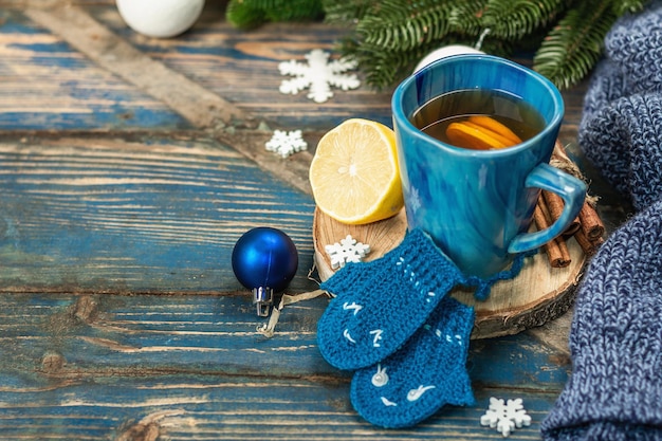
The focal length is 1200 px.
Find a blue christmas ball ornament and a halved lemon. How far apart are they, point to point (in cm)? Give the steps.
Blue christmas ball ornament: at (264, 263), depth ~ 63.0 cm
Halved lemon: at (356, 172), depth ~ 64.4 cm
Offset across the image ~ 6.9 cm
Depth offset = 64.4 - 63.0 = 1.4 cm
Straight-line distance = sqrt(offset across the image**2 + depth offset**2) = sqrt(6.9**2 + 1.4**2) = 7.0 cm
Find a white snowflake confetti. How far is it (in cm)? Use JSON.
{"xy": [317, 75], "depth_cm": 79.6}
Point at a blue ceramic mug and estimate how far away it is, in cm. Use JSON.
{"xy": [480, 179], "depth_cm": 56.1}
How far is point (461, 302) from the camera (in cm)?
61.3
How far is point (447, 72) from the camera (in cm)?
60.3
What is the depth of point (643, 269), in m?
0.607
